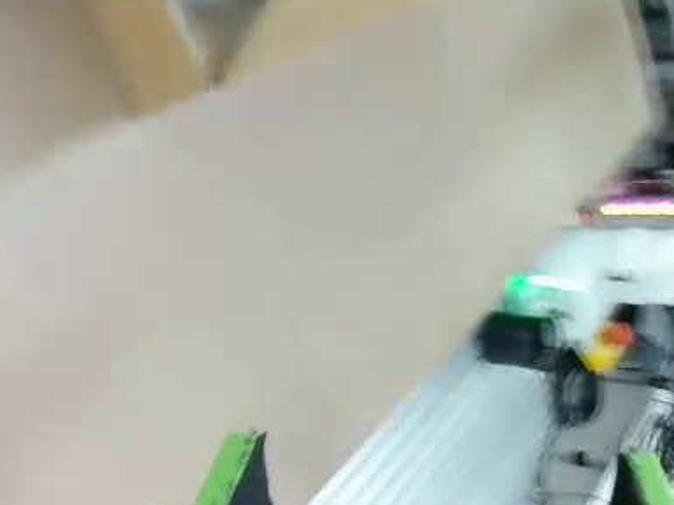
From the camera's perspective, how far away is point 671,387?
1.135 m

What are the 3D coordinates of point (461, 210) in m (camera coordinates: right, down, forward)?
(0.128, -0.044, 0.649)

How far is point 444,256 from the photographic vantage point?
63.6 cm

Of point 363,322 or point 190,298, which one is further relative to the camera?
point 363,322

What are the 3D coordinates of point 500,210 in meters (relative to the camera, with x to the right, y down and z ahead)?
(0.181, -0.048, 0.692)

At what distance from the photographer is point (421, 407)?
0.830 m

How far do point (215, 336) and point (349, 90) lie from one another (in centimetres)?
24.1

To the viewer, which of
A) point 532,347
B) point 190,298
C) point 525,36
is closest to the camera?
point 190,298

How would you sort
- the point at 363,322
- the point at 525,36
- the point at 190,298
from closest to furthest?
the point at 190,298, the point at 363,322, the point at 525,36

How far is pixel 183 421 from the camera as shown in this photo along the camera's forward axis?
0.454 meters

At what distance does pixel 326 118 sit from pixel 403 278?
169mm

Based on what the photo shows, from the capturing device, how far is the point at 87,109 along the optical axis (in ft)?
1.333

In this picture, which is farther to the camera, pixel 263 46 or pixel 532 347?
pixel 532 347

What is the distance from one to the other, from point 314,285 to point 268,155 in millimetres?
115

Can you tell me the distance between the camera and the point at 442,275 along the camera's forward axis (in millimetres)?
634

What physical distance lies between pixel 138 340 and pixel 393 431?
0.452 m

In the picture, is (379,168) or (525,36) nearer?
(379,168)

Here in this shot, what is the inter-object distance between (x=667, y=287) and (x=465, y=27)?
1.505 feet

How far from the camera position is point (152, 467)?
0.436 m

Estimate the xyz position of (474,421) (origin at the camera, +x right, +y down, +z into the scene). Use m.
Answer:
(0.201, 0.249, 0.904)

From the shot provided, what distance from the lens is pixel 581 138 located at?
801 millimetres

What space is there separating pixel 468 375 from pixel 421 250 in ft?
1.155

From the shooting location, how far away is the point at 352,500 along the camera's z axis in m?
0.741
